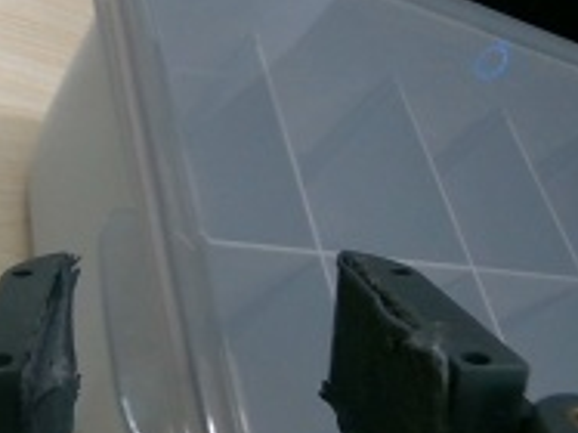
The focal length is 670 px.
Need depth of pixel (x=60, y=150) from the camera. That's 0.17 m.
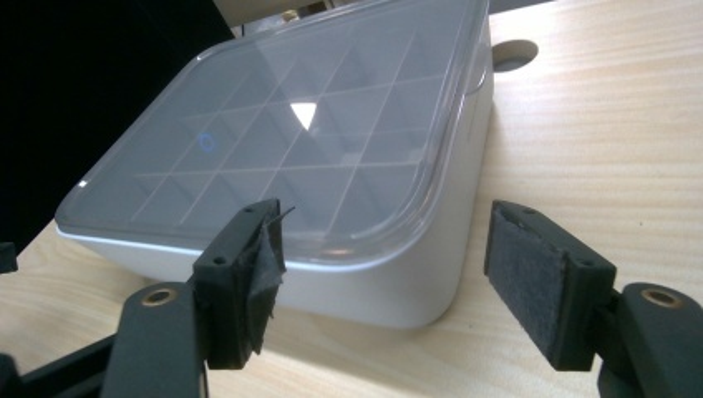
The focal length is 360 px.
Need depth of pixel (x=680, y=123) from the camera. That's 0.21 m.
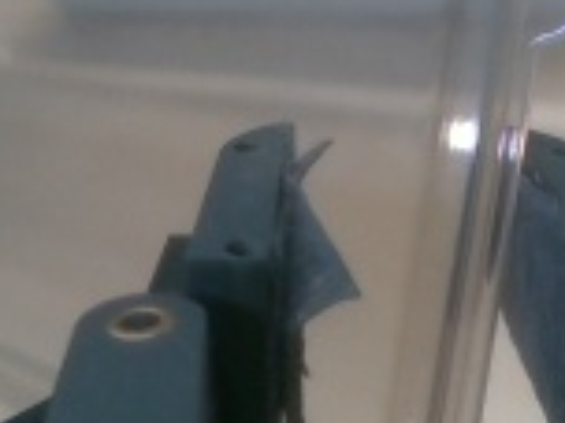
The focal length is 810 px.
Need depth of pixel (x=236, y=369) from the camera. That's 0.08 m.
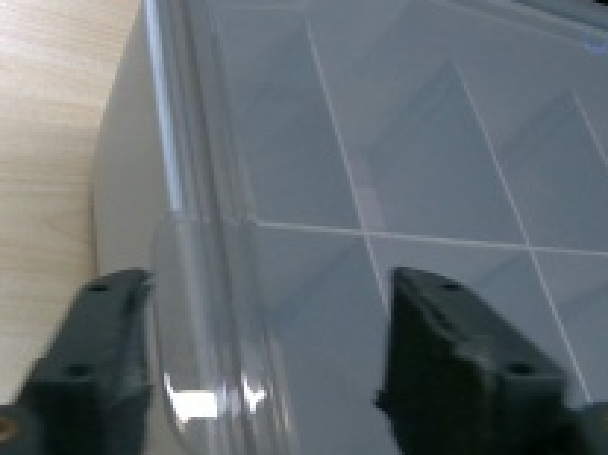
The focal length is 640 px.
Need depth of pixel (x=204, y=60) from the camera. That's 0.13 m.
